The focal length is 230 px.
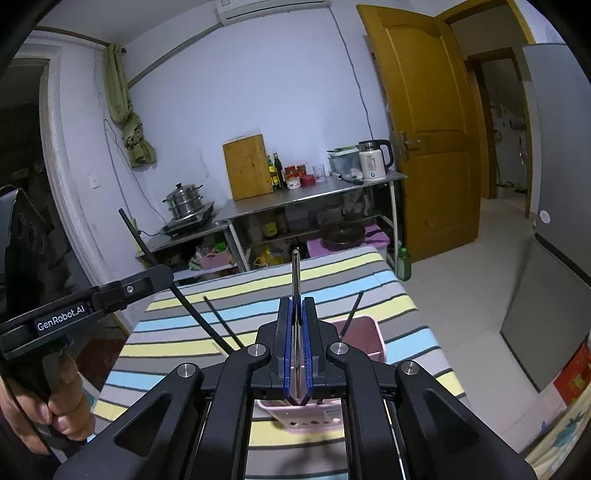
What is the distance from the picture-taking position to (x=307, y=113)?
1450mm

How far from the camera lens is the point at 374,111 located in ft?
4.74

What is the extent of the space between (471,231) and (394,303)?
5.841ft

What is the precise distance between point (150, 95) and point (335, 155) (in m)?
1.57

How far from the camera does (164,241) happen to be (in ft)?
4.42

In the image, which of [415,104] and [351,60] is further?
[351,60]

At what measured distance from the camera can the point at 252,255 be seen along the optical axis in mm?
1627

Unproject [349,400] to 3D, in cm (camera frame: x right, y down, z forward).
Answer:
(1.7, 4.5, 5.5)

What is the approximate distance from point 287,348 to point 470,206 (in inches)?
80.77

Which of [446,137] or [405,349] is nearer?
[405,349]

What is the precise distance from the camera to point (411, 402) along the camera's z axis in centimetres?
4.9

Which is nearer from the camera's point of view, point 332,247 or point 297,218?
point 332,247

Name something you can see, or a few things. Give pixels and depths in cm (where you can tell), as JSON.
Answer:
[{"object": "pink utensil holder", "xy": [363, 334], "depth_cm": 26.4}, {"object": "slim metal utensil", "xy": [295, 276]}]

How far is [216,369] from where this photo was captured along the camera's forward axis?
71 millimetres

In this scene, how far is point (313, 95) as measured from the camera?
138.9 centimetres

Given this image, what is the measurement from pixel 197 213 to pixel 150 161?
0.73m

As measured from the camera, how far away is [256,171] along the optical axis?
1.56 meters

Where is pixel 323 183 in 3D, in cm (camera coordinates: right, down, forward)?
(19.7, -43.8, 148.0)
